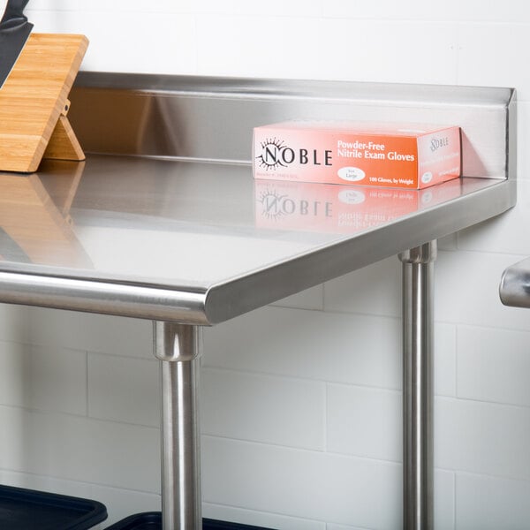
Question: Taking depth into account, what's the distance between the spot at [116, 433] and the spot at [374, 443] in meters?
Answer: approx 0.46 metres

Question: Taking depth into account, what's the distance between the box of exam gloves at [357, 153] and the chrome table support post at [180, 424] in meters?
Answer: approx 0.51 metres

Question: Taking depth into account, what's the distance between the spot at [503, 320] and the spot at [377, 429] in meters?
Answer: approx 0.26 metres

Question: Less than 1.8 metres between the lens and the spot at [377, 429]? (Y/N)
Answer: N

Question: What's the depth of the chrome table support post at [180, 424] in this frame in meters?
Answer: Roughly 1.69 metres.

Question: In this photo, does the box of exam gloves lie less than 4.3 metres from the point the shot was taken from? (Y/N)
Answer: Y

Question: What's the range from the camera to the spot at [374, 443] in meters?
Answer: I'd estimate 2.41 metres.

